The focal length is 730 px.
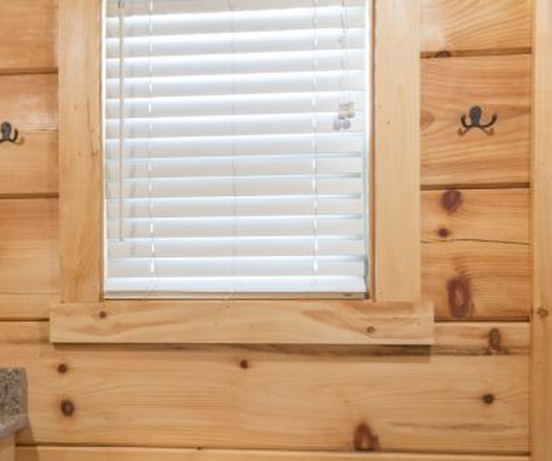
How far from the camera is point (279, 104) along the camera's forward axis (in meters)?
1.48

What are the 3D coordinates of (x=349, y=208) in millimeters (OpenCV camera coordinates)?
(136, -39, 1472)

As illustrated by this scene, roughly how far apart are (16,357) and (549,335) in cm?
104

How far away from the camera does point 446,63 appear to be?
4.92ft

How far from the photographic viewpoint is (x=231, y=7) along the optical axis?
149 centimetres

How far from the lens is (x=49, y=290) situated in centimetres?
145

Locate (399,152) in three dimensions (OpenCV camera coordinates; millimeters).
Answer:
(224, -141, 1447)

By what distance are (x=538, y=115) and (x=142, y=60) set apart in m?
0.76

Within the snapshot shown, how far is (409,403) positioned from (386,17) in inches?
28.9

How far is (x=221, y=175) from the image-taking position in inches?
57.7

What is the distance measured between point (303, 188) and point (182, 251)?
267 mm

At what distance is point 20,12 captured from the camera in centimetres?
149

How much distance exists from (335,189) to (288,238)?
130 millimetres

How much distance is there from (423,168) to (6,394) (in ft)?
3.08

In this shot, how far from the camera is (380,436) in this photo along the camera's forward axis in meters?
1.43

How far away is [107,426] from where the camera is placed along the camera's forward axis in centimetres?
142

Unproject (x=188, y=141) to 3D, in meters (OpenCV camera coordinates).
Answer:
(-0.18, -0.17, 1.47)

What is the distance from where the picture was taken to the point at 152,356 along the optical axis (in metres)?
1.43
